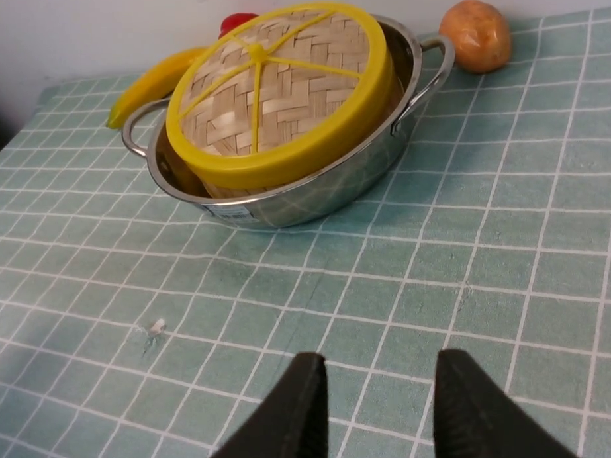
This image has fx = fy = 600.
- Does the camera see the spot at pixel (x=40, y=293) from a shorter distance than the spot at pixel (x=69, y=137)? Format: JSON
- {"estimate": true}
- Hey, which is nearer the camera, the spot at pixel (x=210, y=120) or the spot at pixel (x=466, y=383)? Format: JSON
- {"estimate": "spot at pixel (x=466, y=383)"}
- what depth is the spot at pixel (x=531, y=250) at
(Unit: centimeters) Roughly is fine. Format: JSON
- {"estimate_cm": 43}
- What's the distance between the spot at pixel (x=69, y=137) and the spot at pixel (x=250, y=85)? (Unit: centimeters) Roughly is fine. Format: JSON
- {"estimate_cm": 45}
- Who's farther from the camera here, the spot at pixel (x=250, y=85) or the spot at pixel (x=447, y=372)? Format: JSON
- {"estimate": "spot at pixel (x=250, y=85)"}
